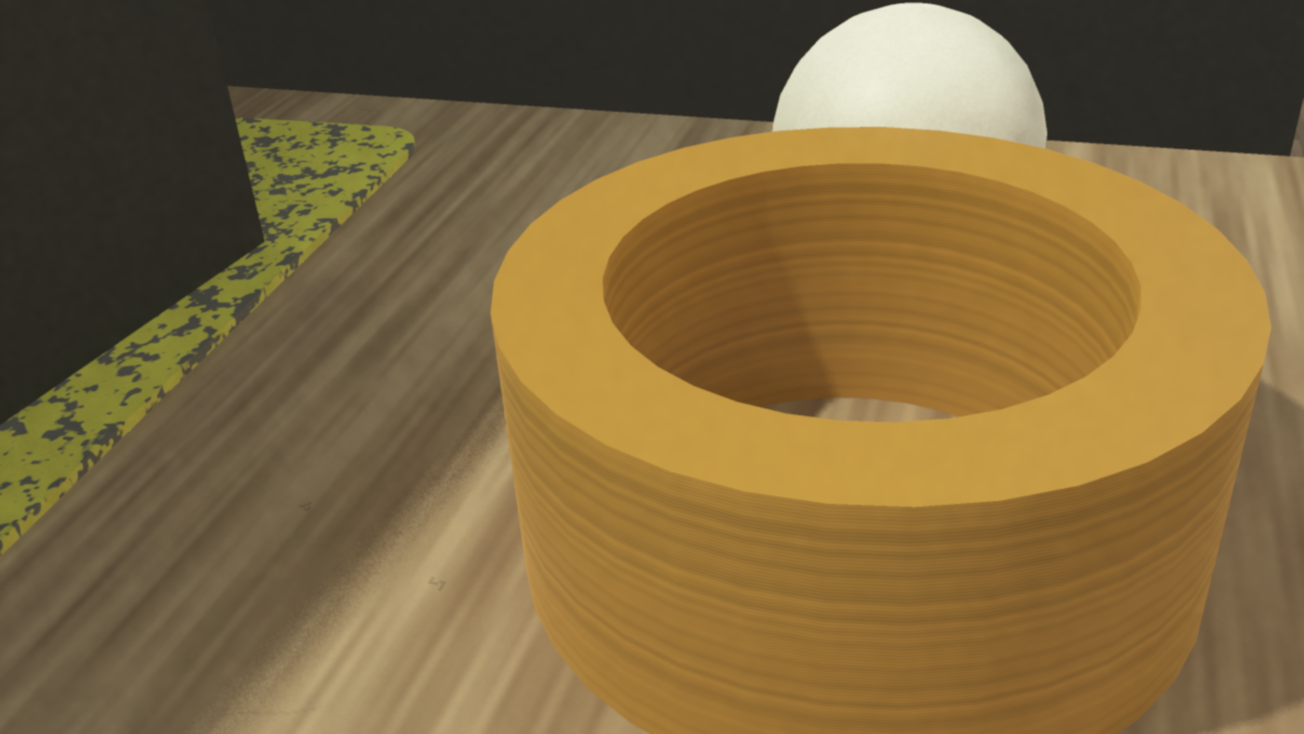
Depth reading at the surface at (903, 114)? Answer in a sentence. Answer: From the viewpoint of this photo, the surface at (903, 114) is 244 millimeters away.
How far is the surface at (1086, 407) from the surface at (529, 539)? Answer in a sentence. Answer: From the surface at (1086, 407) to the surface at (529, 539) it is 81 millimeters.
From the camera, how far is the surface at (281, 237)? Answer in a sentence. Answer: The camera is separated from the surface at (281, 237) by 308 millimeters.
Give the depth of the surface at (807, 319) relative to the camera. Answer in a sentence. Answer: The camera is separated from the surface at (807, 319) by 234 millimeters.
Need depth of the surface at (1086, 407) from the camera. Answer in a sentence. Answer: The distance from the camera to the surface at (1086, 407) comes out to 154 millimeters.
How far into the scene is the surface at (529, 539), counting from the camera? Answer in a sentence. Answer: The distance between the lens and the surface at (529, 539) is 188 millimeters.
